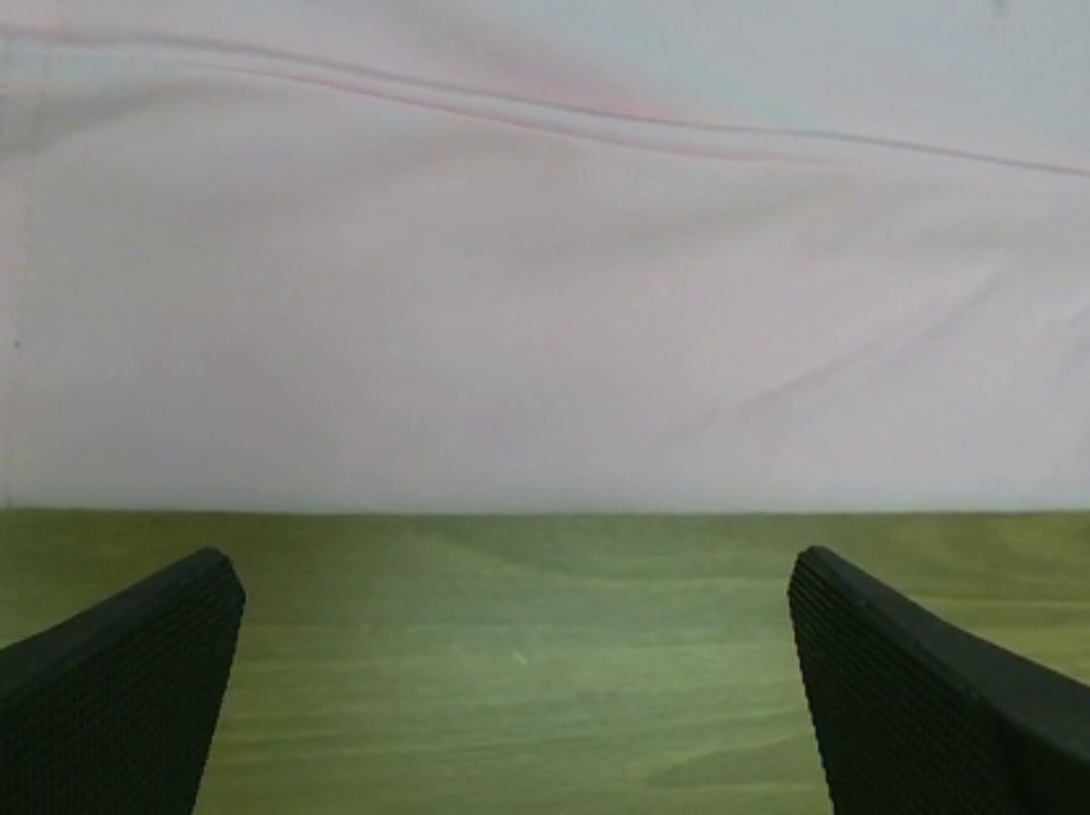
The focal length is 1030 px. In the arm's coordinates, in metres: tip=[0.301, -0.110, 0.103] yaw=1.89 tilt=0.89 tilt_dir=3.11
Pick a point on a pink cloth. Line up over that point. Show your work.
Pink cloth: pixel (390, 160)
Where the gripper would land: (369, 491)
Offset right in the image ~ 0.006 m
Offset up in the image ~ 0.076 m
Image right, in the arm's axes = (cos(yaw), sin(yaw)) = (cos(1.89), sin(1.89)) = (-0.314, 0.949)
Image up, in the arm's axes = (-sin(yaw), cos(yaw)) = (-0.949, -0.314)
Move = offset right * image right + offset up * image up = 0.006 * (-0.314, 0.949) + 0.076 * (-0.949, -0.314) = (-0.074, -0.018) m
New position = tip + move = (0.301, -0.110) + (-0.074, -0.018) = (0.227, -0.128) m
Length of the move = sqrt((-0.074)**2 + (-0.018)**2) = 0.076 m
Lined up to begin with (within 0.02 m)? 0.076 >= 0.02, so no
